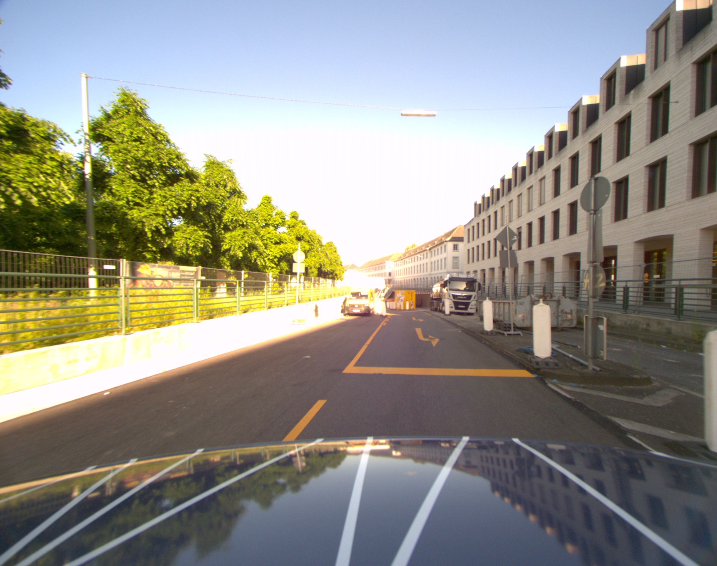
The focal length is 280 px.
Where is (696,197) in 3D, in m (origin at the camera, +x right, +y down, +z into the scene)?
(15.71, -3.94, 12.61)

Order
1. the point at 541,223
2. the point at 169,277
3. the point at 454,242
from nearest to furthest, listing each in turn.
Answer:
1. the point at 169,277
2. the point at 541,223
3. the point at 454,242

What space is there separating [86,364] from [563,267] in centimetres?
2826

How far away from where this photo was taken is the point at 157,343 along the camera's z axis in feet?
21.9

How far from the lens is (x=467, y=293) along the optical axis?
73.5 ft

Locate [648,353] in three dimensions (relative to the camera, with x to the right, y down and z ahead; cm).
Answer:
(798, 194, 733)

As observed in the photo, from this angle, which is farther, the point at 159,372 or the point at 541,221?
the point at 541,221

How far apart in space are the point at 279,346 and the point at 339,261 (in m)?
46.9

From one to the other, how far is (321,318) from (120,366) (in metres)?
13.6

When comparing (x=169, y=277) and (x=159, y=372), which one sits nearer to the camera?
(x=159, y=372)

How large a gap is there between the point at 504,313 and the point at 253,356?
35.8 feet

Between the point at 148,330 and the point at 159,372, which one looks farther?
the point at 148,330

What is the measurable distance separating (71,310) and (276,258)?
70.4ft

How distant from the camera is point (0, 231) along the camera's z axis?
1419 cm

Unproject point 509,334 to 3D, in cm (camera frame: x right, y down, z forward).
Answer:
(503, 170, 910)

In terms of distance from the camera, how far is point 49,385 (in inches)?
186

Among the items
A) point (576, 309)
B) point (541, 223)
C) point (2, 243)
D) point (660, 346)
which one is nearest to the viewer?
point (660, 346)

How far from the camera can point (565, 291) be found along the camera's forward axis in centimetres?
1374

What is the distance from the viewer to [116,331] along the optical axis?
5934mm

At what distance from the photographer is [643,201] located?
15.2 metres

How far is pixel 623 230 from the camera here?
16517 mm

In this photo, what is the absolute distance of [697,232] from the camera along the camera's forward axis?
12.2 m

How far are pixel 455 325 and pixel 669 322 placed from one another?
25.1 feet
